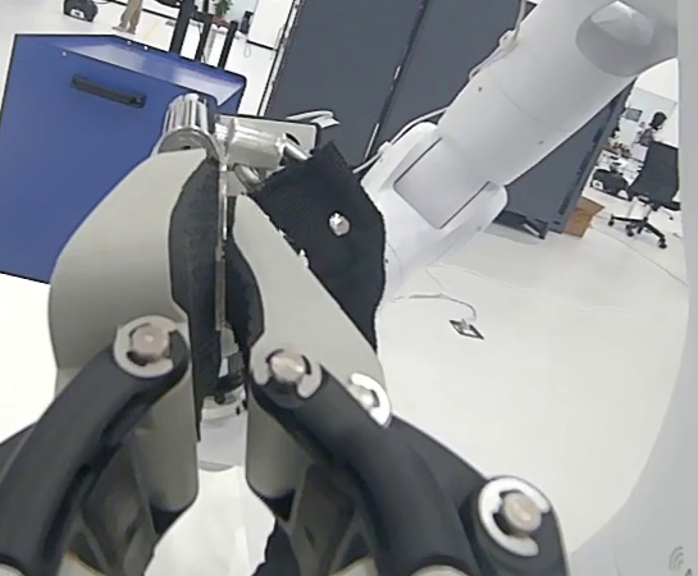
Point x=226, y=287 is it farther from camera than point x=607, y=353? no
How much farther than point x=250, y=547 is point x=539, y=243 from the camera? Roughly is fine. 4.4 m
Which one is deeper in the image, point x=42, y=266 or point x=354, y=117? point x=354, y=117
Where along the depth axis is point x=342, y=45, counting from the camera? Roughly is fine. 3.8 m
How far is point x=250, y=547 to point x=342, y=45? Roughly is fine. 3.8 m
